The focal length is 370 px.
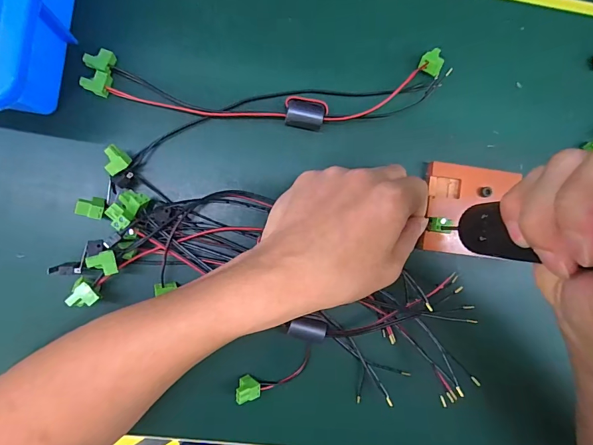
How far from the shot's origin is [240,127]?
0.294 meters

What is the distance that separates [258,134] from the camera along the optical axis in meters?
0.296

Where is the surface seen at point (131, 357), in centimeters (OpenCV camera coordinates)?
(-9.4, 7.7, 21.1)

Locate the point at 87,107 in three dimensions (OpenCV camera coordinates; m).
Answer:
(-0.161, -0.089, 0.285)

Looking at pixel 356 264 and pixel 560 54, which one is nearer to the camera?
pixel 356 264

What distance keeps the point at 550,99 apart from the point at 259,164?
0.258 meters

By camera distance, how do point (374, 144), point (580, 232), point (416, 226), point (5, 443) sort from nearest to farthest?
point (580, 232)
point (5, 443)
point (416, 226)
point (374, 144)

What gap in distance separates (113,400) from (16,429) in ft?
0.161

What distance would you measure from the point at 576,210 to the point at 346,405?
22.8cm

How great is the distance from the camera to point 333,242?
0.225 metres

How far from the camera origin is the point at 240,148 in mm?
294

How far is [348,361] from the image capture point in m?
0.307

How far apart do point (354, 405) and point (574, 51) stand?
350mm

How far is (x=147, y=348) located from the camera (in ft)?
0.701

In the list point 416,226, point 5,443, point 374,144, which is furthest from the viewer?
point 374,144

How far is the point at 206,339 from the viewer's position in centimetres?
22.0

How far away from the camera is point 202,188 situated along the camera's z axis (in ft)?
0.957

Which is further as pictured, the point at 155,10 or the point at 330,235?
the point at 155,10

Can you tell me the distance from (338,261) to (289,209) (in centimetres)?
5.3

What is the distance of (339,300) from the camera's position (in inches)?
9.01

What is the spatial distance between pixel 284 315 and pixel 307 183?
9.3cm

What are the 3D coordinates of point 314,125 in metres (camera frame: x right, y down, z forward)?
(0.014, -0.076, 0.290)
